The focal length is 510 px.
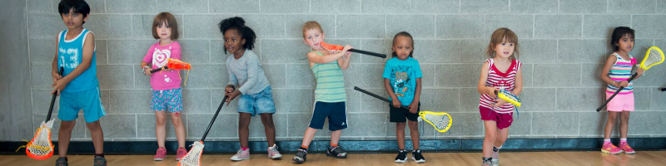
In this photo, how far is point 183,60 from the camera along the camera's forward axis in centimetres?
420

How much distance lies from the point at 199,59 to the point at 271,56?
592mm

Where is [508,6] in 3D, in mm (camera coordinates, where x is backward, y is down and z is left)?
(-4207, -630, -1433)

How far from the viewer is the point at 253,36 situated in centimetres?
402

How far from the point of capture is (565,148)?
4363 millimetres

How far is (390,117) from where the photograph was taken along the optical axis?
400cm

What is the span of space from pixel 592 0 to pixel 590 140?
1.18 metres

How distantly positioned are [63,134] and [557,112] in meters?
3.90

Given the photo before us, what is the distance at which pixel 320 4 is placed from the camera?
164 inches

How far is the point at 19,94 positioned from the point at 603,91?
487 centimetres

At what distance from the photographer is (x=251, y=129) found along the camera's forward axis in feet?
14.1

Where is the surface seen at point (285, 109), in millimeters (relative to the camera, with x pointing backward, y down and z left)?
(-4285, 225, 399)

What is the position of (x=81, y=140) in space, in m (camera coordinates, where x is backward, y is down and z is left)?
(-4.30, 0.48, 2.10)

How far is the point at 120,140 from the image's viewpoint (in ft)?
14.1

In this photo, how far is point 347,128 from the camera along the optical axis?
4.32 m

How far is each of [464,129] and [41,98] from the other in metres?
3.53

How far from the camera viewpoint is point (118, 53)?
13.8 ft

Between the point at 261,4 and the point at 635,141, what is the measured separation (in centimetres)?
335
